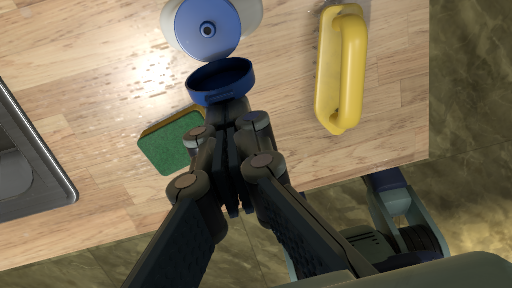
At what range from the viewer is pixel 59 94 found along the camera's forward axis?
0.404 meters

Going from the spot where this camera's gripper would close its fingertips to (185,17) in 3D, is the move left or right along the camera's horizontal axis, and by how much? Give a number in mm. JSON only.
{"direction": "left", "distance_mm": 28}

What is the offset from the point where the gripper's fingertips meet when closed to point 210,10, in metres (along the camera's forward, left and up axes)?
(0.014, 0.014, 0.070)

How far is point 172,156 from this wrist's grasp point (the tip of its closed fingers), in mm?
274

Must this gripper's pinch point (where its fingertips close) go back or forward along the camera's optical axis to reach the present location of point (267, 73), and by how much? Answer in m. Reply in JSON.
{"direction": "forward", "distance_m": 0.244}

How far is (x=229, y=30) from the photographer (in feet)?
0.623

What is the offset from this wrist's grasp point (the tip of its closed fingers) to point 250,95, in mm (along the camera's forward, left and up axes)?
(257, -5, 58)

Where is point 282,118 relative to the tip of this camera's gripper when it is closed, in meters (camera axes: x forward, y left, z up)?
(0.277, -0.050, 0.029)

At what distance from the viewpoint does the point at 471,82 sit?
144.1cm

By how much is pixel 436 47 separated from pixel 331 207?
917 mm

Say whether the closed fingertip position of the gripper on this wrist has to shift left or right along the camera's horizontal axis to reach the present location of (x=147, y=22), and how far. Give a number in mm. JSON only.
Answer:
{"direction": "left", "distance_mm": 115}

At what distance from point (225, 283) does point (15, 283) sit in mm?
1187

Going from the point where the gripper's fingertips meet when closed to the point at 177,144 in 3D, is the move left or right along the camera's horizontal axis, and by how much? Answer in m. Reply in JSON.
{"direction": "left", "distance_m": 0.090}

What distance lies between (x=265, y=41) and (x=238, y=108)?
259 mm

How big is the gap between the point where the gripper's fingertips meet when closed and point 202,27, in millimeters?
64

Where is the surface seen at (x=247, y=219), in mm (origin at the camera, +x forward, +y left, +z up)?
(1715, 46, -409)

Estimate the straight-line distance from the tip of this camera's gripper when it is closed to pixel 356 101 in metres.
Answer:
0.224

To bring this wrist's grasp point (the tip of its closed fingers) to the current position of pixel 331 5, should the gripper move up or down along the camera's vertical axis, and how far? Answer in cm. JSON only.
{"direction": "up", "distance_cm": 14.6}

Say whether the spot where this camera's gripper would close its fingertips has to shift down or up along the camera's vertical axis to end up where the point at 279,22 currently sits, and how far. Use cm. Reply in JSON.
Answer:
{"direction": "up", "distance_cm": 14.1}

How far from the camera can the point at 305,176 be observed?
19.56 inches
